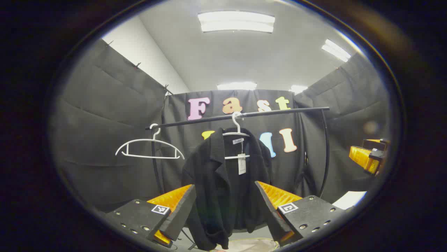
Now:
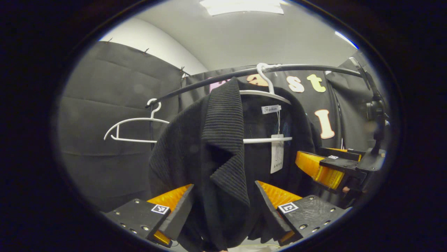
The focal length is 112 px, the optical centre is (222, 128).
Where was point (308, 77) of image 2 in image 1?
[276, 100]
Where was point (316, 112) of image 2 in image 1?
[280, 131]
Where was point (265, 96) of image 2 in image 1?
[235, 134]
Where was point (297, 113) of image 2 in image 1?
[252, 141]
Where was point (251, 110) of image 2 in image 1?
[227, 142]
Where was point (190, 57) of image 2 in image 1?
[173, 74]
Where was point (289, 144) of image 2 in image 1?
[248, 159]
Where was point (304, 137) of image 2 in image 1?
[256, 155]
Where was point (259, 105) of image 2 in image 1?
[231, 140]
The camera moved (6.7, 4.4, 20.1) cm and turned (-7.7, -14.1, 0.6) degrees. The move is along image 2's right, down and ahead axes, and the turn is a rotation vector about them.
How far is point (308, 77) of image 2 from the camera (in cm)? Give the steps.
Same point in image 1: (276, 100)
Lens distortion: too large to triangulate
Depth ≈ 77.2 cm
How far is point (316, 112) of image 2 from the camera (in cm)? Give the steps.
Same point in image 1: (280, 131)
Lens distortion: too large to triangulate
Depth ≈ 68.5 cm
